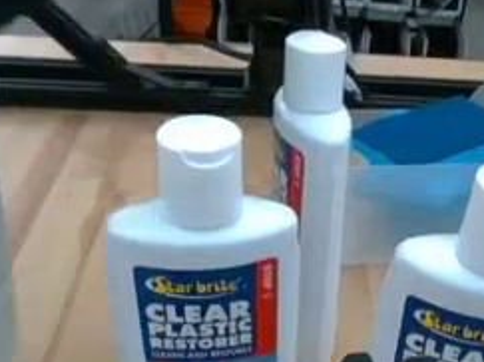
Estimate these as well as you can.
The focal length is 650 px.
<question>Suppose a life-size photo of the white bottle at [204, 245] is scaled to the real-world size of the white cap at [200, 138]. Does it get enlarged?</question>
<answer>no</answer>
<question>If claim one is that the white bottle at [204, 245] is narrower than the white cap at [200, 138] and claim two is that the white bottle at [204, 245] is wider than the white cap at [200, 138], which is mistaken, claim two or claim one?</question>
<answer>claim one</answer>
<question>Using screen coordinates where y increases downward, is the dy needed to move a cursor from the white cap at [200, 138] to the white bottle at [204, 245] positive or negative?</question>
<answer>positive</answer>
